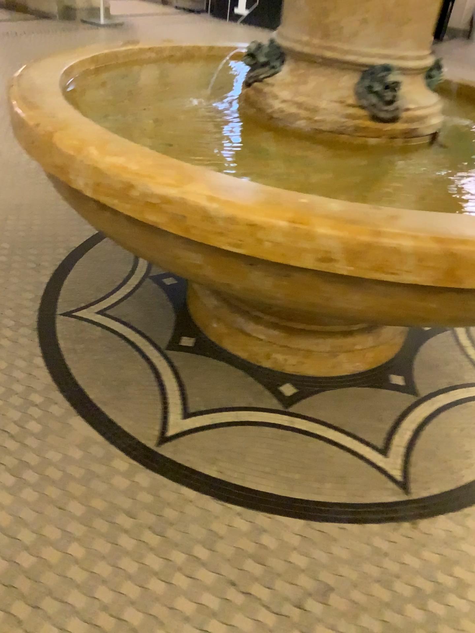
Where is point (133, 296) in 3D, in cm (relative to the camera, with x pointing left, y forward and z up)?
(40, 203, 5)

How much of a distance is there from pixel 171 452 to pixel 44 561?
16.0 inches

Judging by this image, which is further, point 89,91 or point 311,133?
point 89,91

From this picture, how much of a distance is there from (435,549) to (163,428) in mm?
776

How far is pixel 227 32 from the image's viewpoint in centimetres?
241

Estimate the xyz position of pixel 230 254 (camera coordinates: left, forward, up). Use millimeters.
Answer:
(13, 1009, 106)

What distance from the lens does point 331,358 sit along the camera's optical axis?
1.75 meters

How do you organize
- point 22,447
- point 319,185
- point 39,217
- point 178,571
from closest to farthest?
point 178,571
point 22,447
point 319,185
point 39,217

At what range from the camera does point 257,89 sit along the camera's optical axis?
5.16ft

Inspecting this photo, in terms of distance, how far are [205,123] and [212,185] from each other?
0.76 metres

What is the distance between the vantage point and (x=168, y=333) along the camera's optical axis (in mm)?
1856

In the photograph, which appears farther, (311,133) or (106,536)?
(311,133)

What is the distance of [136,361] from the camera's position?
173cm

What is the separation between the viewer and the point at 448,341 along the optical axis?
198 cm

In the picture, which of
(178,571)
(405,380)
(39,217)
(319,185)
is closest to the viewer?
(178,571)

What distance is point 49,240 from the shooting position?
7.59ft

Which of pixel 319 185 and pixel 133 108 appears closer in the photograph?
pixel 319 185

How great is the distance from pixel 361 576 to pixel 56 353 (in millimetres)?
1107

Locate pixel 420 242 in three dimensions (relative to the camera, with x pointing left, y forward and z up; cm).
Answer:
(-31, 88, 11)

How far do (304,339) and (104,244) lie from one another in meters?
1.09

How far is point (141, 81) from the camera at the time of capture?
6.16ft

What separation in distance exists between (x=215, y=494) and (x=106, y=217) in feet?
2.43

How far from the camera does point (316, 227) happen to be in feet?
2.96
